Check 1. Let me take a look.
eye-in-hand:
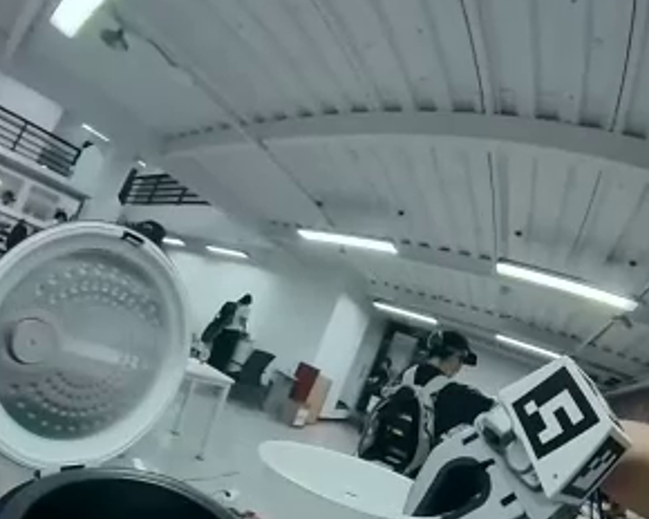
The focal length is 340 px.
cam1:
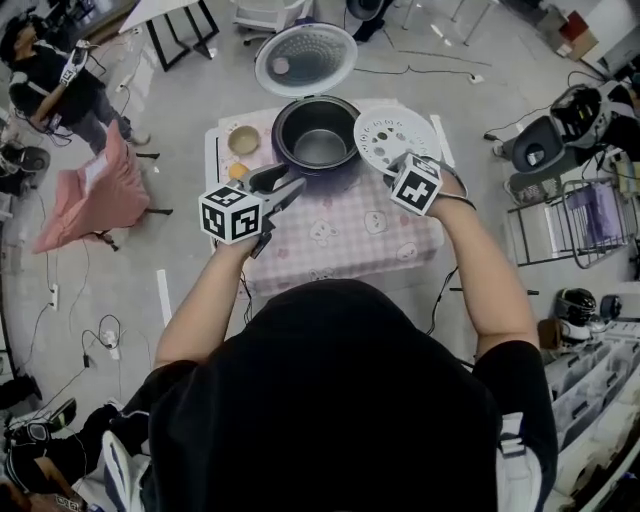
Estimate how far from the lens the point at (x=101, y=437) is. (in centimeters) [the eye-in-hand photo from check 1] 31
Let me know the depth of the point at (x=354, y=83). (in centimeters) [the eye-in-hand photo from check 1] 226
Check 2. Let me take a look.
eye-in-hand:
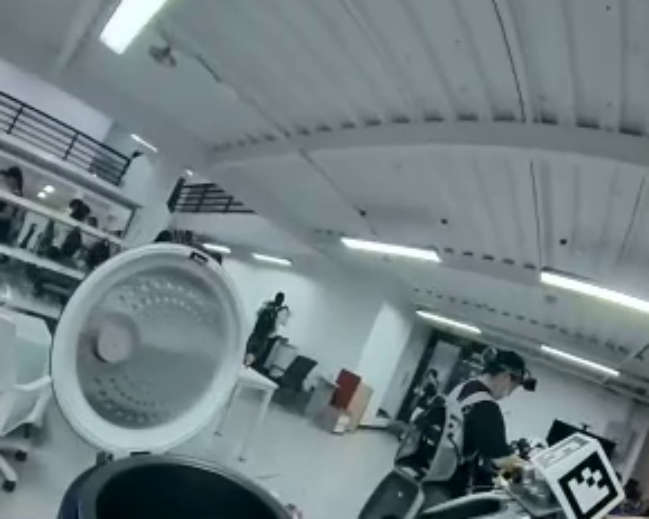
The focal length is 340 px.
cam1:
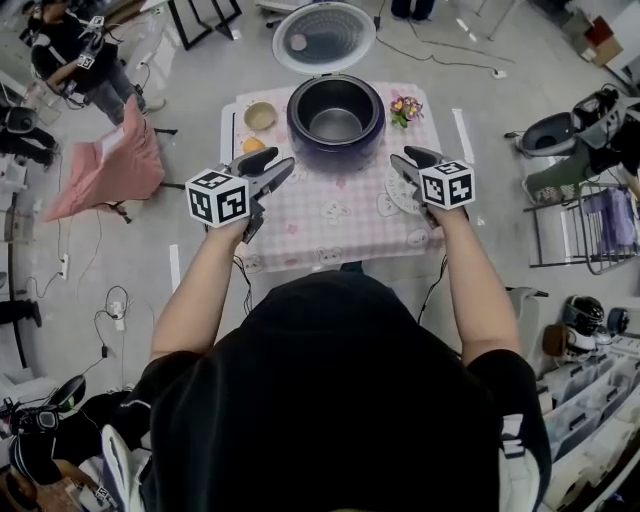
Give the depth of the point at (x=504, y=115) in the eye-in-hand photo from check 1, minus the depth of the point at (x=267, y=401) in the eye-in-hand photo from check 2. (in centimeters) -77
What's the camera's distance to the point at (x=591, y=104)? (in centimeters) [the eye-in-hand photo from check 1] 156
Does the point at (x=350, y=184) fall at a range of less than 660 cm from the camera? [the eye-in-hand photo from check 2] Yes
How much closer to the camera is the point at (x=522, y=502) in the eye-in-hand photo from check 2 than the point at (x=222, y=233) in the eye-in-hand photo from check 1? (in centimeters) 450
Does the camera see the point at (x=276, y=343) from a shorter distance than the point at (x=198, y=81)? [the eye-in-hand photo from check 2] No
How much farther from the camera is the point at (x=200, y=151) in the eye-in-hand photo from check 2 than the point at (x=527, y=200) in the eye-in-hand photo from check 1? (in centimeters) 138
